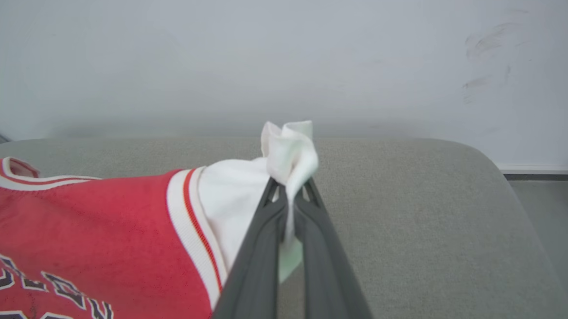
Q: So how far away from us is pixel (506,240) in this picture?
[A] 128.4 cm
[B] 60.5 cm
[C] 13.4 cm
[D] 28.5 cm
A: [D] 28.5 cm
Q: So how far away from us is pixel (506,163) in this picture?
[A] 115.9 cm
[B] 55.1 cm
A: [B] 55.1 cm
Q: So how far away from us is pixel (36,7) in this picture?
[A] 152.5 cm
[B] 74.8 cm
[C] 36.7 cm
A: [C] 36.7 cm
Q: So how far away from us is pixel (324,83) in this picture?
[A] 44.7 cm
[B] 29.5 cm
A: [A] 44.7 cm
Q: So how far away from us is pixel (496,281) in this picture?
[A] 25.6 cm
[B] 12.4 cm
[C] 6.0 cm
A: [A] 25.6 cm
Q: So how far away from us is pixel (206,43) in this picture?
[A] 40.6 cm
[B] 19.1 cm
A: [A] 40.6 cm
